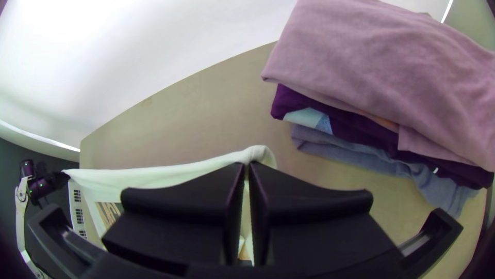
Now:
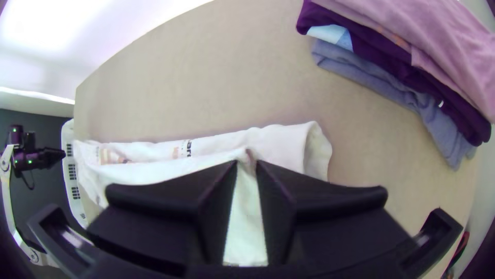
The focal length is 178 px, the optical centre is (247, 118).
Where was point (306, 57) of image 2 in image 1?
[285, 141]
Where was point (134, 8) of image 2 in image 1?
[124, 77]
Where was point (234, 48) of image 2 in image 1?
[216, 132]
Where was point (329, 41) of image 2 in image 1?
[307, 126]
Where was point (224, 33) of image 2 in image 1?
[206, 114]
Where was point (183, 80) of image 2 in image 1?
[173, 161]
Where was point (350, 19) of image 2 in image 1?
[328, 105]
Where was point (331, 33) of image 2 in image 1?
[308, 118]
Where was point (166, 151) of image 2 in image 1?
hidden
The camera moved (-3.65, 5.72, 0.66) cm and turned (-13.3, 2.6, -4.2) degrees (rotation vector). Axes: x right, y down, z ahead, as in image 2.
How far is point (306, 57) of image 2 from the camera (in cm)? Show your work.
Match in image 1: (285, 141)
Lens distortion: too large to triangulate
Depth ≈ 20.6 cm
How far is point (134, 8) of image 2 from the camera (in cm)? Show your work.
Match in image 1: (124, 77)
Lens distortion: too large to triangulate
Depth ≈ 27.2 cm
